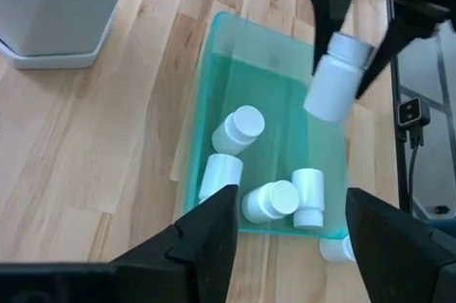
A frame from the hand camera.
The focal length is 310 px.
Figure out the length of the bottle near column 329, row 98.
Roughly 0.07 metres.

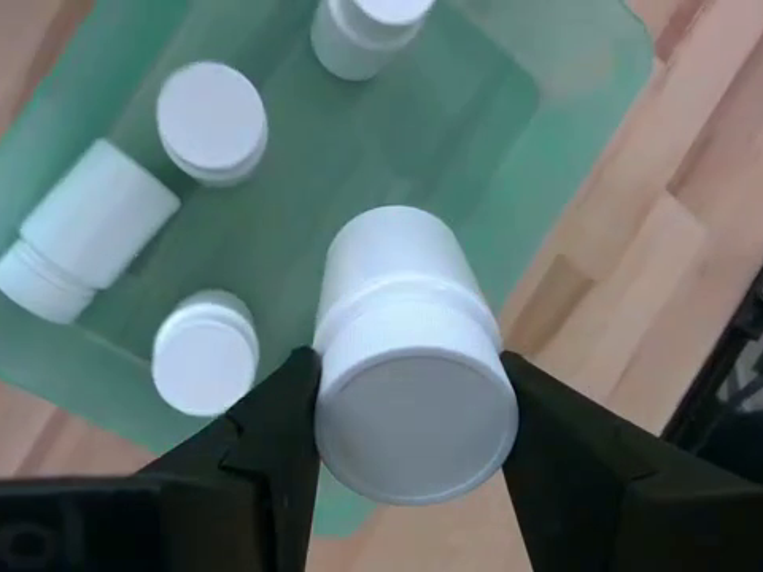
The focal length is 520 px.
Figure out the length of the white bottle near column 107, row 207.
Roughly 0.07 metres.

